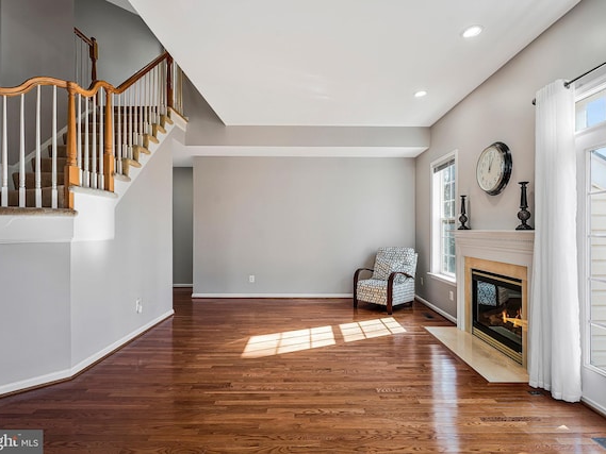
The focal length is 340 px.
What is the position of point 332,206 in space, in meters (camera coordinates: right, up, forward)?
(0.52, 0.35, 5.81)

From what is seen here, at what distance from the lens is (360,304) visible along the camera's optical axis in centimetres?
536

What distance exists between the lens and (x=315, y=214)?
581cm

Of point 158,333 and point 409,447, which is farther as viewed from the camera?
point 158,333

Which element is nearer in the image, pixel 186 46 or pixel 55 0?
pixel 186 46

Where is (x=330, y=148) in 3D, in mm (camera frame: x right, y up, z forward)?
(437, 1234, 5297)

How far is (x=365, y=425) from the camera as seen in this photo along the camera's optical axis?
2.06 meters

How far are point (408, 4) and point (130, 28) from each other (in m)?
5.67

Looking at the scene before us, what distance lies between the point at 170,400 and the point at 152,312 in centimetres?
202

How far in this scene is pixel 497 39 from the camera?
272cm

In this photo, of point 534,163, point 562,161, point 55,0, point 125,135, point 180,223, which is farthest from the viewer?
point 180,223

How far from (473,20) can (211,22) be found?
1.94 m

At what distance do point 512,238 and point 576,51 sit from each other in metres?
1.43

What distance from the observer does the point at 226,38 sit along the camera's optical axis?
9.02 feet

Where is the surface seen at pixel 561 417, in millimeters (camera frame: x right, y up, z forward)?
(1646, -1211, 2118)

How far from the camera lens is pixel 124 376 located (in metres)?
2.78

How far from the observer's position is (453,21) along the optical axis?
2483 mm

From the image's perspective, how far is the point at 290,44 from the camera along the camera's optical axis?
2823 millimetres

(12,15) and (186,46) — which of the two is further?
(12,15)

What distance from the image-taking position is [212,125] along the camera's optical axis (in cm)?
521

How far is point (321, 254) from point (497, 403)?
374 cm

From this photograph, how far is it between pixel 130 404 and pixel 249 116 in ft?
12.1

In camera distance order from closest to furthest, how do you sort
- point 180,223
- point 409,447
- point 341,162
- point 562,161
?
point 409,447 < point 562,161 < point 341,162 < point 180,223
